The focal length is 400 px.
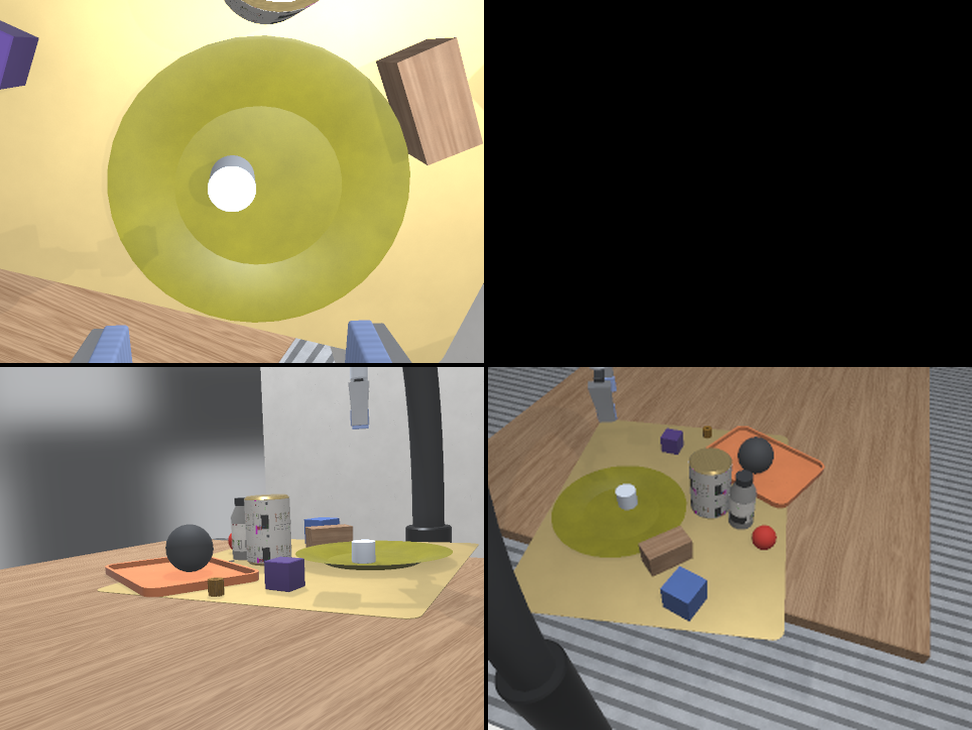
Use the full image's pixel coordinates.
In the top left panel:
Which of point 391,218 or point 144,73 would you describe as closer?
point 144,73

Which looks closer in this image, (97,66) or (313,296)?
(97,66)

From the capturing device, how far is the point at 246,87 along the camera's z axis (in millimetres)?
302

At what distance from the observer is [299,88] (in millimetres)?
302

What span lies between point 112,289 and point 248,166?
0.564 feet

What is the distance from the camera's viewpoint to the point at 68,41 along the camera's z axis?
300 mm

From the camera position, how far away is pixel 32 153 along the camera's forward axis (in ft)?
1.069

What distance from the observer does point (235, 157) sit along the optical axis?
0.317 meters

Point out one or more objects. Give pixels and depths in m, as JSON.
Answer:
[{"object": "plate", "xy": [299, 163], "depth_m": 0.326}, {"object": "cap", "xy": [232, 184], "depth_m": 0.298}, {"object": "block", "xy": [431, 99], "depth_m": 0.272}]

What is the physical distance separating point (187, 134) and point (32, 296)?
8.27 inches

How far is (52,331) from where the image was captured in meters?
0.380

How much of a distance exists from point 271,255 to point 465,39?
22.7 centimetres

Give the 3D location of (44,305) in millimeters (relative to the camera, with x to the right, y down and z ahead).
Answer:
(-180, 113, 371)

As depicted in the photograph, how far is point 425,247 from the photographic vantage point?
1.165ft

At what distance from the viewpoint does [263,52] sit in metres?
0.289

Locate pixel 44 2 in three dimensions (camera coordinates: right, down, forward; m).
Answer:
(-0.142, -0.129, 0.291)

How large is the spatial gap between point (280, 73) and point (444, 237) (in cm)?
20.4

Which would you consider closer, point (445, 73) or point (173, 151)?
point (445, 73)
